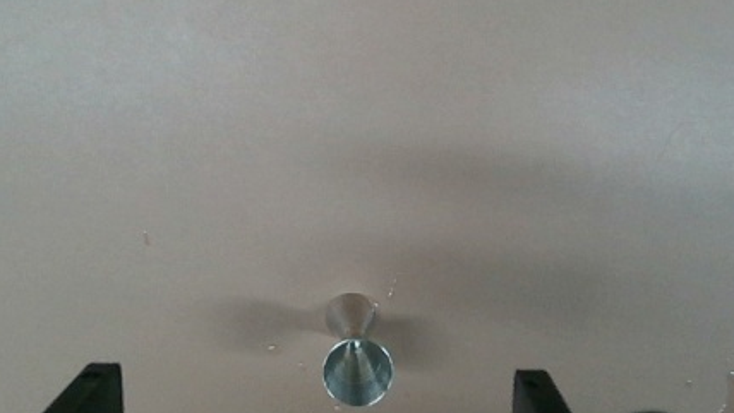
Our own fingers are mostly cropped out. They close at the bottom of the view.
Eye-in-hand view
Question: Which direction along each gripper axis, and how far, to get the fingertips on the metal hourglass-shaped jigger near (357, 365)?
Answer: right by 0.008 meters, down by 0.116 meters and forward by 0.297 meters

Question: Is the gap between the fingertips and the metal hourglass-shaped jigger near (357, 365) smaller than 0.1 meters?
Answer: no

